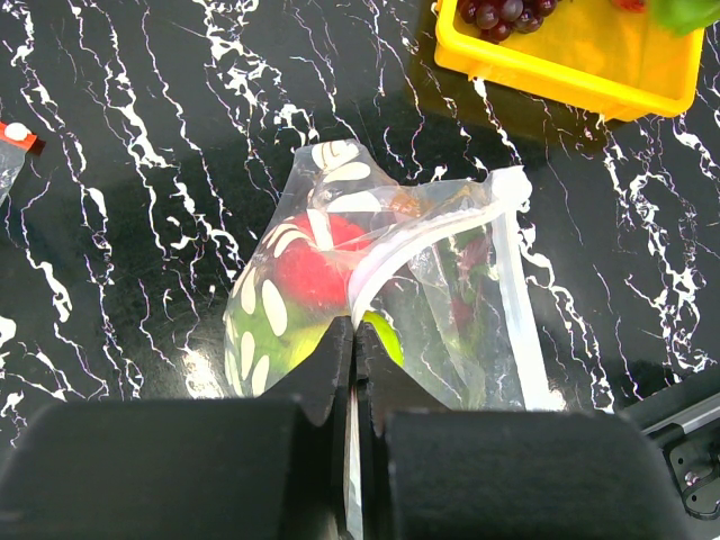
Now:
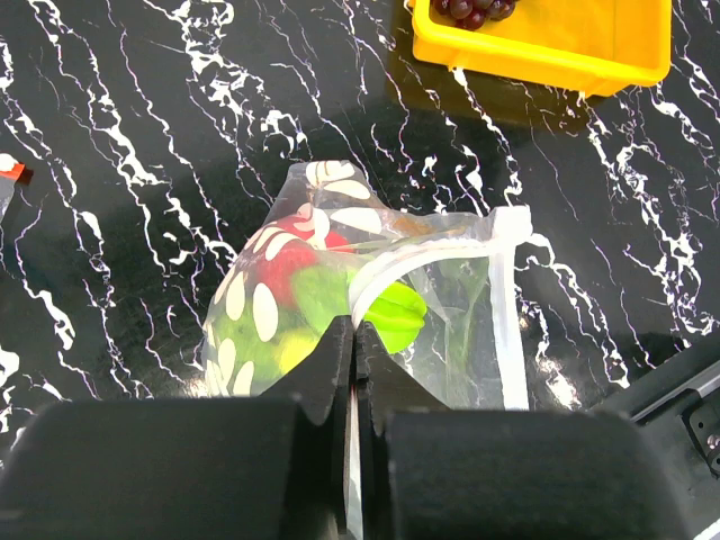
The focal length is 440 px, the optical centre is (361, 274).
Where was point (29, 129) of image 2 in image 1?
[45, 101]
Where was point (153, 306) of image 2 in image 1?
[150, 288]
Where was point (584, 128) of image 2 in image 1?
[600, 152]
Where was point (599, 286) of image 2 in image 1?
[595, 312]
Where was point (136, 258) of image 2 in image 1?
[138, 238]
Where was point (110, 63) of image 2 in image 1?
[130, 40]
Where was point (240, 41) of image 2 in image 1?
[261, 30]
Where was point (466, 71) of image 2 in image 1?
[486, 82]
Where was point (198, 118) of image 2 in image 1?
[212, 105]
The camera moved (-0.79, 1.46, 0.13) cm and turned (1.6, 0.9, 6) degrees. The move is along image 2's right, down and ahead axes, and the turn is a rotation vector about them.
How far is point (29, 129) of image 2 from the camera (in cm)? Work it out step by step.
Match in image 1: (45, 101)
Lens distortion: small
Without the rotation = (45, 101) rotated by (-1.6, -0.9, -6) degrees = (22, 147)
Parallax in y = 147 − 129 = 18 px
Pixels from centre = 147 − 274 = -127 px
Depth = (focal length × move down − pixels from centre × move ahead) ÷ parallax = (440 × 1.46 − (-127) × 0.13) ÷ 18 = (642.4 − (-16.51)) ÷ 18 = 658.91 ÷ 18 = 36.6 cm
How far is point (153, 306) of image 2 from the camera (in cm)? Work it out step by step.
Match in image 1: (150, 288)
Lens distortion: small
Without the rotation = (150, 288) rotated by (-1.6, -0.9, -6) degrees = (144, 323)
Parallax in y = 323 − 306 = 17 px
Pixels from centre = 323 − 274 = 49 px
Depth = (focal length × move down − pixels from centre × move ahead) ÷ parallax = (440 × 1.46 − 49 × 0.13) ÷ 17 = (642.4 − 6.37) ÷ 17 = 636.03 ÷ 17 = 37.4 cm
